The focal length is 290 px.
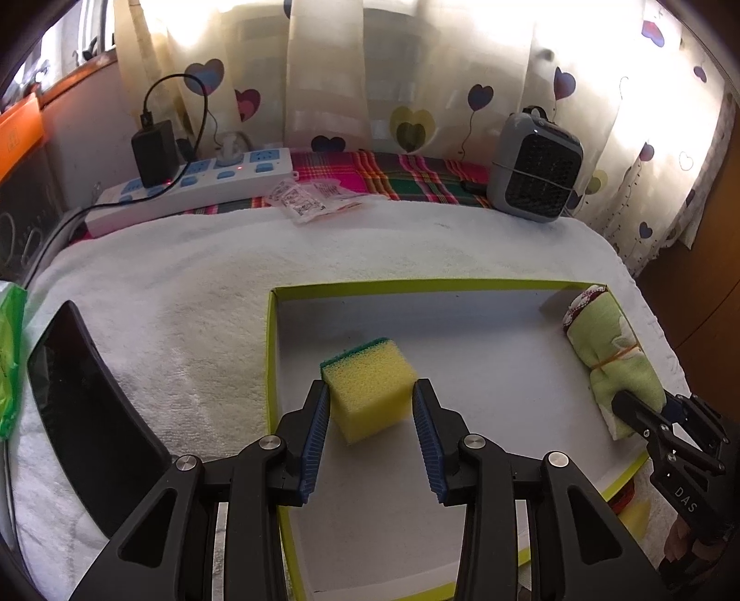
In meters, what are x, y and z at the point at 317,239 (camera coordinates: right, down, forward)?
(-0.040, -0.057, 0.210)

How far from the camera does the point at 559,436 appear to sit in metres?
0.140

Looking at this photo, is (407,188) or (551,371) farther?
(407,188)

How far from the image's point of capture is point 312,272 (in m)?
0.189

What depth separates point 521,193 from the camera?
0.280 m

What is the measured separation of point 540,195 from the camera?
27.8 cm

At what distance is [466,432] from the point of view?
0.081 m

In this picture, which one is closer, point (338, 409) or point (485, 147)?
point (338, 409)

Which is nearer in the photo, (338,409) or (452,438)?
(452,438)

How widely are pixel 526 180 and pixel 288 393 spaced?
323mm

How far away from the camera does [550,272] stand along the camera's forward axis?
0.805 ft

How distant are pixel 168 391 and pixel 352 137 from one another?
355 millimetres

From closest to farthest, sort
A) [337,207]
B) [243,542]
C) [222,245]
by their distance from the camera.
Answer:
[243,542] < [222,245] < [337,207]

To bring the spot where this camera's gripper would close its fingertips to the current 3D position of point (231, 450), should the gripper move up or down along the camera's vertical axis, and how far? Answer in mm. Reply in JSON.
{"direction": "down", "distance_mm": 32}

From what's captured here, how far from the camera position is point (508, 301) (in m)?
0.176

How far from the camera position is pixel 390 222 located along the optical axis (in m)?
0.244

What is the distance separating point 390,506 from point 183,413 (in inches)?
4.46

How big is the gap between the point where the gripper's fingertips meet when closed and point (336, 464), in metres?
0.040

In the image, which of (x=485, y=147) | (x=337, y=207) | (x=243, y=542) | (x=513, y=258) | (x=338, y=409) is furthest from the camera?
(x=485, y=147)

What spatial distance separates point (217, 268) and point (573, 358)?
0.271 meters

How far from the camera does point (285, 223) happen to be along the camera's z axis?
0.712 ft

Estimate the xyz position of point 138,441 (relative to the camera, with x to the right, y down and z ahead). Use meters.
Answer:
(-0.114, 0.063, 0.096)

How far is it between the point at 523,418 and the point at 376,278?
133 mm

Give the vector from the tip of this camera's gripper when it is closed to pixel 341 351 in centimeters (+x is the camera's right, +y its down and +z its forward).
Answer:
(-1.5, -1.4, 2.4)

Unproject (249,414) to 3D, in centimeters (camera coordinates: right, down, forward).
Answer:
(-6.1, 5.1, 12.9)

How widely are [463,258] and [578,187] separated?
388 millimetres

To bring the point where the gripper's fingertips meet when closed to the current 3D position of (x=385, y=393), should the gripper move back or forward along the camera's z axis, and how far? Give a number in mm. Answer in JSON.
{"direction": "back", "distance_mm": 18}
